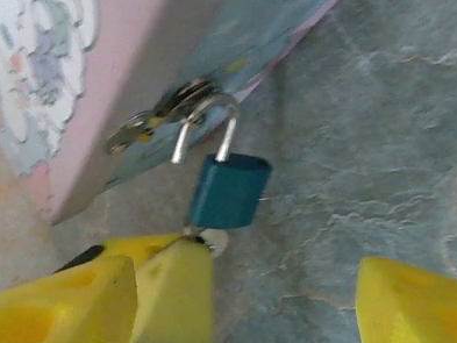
How should I move, left or right, to get my gripper in line with the key at pixel column 215, row 238? -> left
How far in front of the end effector tip, along its axis, is the key at pixel column 215, row 238? -> 0.055 m
